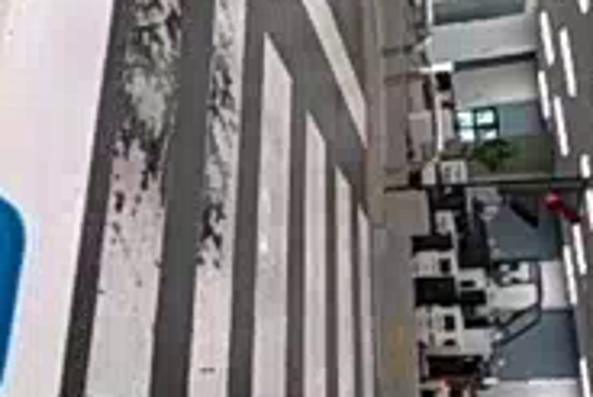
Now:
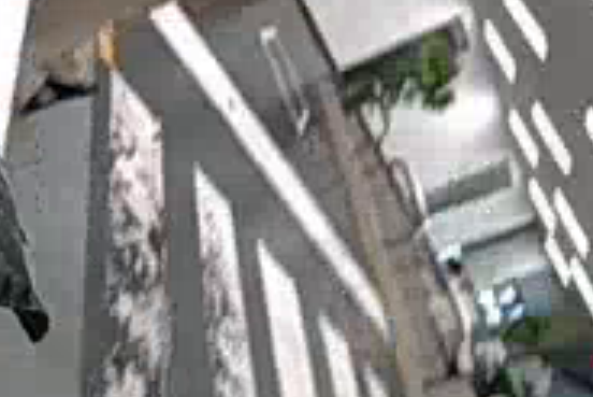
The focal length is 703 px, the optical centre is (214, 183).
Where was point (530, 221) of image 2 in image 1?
[530, 51]
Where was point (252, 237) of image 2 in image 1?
[261, 29]
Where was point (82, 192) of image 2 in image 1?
out of view
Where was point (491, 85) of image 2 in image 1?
out of view
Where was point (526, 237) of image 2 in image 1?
[522, 65]
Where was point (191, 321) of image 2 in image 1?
[194, 104]
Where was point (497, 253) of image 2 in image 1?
[488, 77]
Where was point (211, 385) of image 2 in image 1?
[202, 166]
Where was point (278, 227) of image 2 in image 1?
[287, 21]
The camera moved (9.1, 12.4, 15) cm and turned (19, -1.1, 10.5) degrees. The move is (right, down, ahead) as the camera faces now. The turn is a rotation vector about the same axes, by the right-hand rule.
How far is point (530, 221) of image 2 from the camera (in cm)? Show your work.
Same point in image 1: (530, 51)
Lens distortion: small
Without the rotation = (530, 51) rotated by (-19, 1.1, -10.5) degrees = (532, 229)
Disparity in y = 229 − 221 = 8 px, too small to triangulate
Estimated depth ≈ 1109.3 cm
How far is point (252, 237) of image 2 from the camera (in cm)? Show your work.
Same point in image 1: (261, 29)
Lens distortion: small
Without the rotation = (261, 29) rotated by (-19, 1.1, -10.5) degrees = (267, 256)
Disparity in y = 256 − 237 = 19 px
Pixels from centre = 256 − 183 = 73 px
Depth = (focal length × move down − pixels from centre × move ahead) ÷ disparity = (703 × 12.4 − 73 × 15) ÷ 19 = (8717.2 − 1095) ÷ 19 = 7622.2 ÷ 19 = 401.2 cm
